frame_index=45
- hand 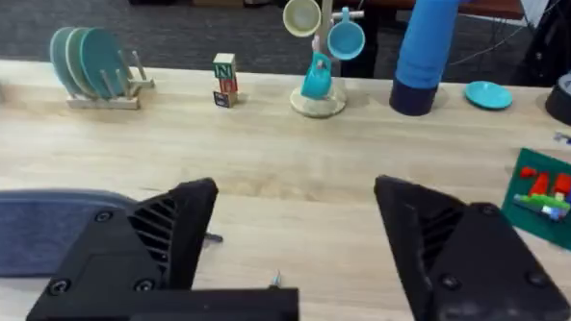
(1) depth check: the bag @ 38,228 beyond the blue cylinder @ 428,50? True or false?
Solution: False
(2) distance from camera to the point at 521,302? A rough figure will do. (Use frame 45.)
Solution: Estimated at 98mm.
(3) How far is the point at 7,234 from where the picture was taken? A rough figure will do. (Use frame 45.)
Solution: 367mm, roughly.
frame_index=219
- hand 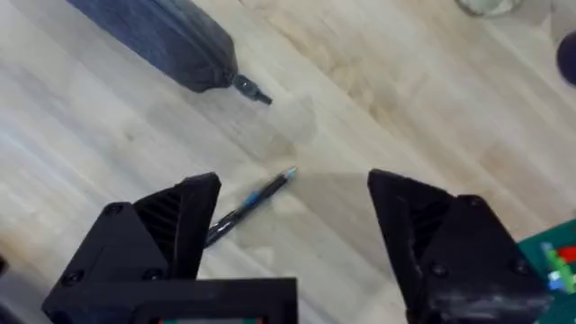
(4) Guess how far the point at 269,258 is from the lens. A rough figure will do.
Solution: The camera is 398mm from the point at 269,258.
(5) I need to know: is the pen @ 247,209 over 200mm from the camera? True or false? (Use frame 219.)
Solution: True
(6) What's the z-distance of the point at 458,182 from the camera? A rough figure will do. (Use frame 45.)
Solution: The camera is 490mm from the point at 458,182.
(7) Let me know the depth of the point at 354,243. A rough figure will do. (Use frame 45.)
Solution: It's about 425mm away.
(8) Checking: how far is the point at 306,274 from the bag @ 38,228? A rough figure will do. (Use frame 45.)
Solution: 287mm or so.
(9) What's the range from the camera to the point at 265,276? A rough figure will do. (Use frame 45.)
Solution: Looks like 398mm.
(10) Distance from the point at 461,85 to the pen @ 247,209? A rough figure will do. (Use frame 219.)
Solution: That's roughly 306mm.
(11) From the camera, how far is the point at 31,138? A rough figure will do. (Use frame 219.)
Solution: Maybe 384mm.
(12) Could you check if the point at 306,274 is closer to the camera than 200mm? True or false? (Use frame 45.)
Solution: False
